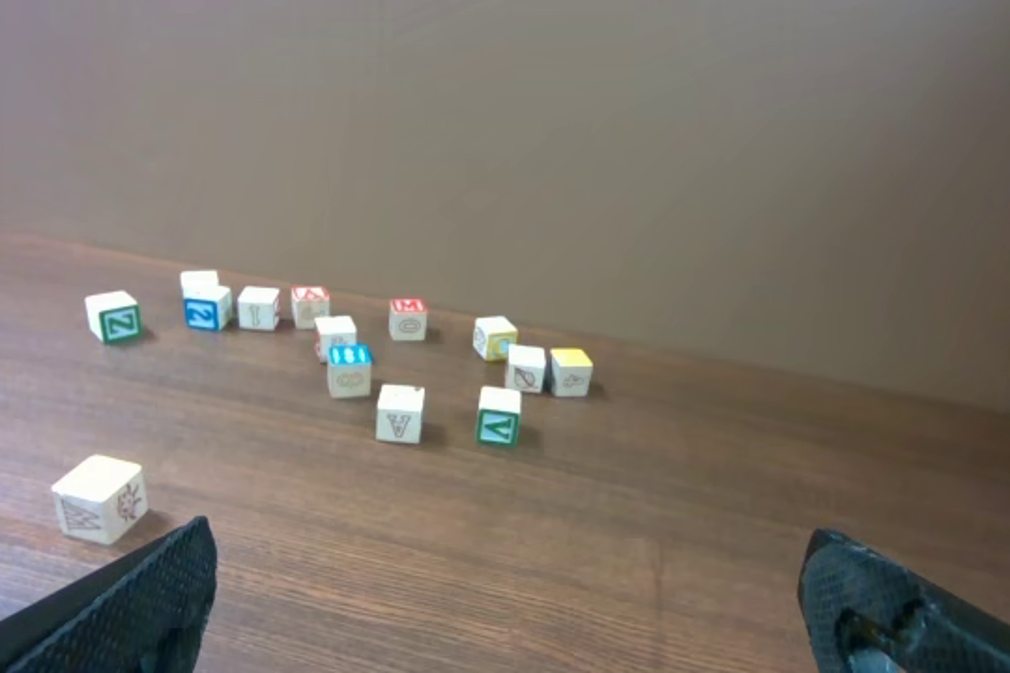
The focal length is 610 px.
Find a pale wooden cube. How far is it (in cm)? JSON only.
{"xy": [350, 357], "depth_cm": 46.8}
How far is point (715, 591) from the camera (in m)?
0.35
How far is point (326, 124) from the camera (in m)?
0.59
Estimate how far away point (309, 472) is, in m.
0.39
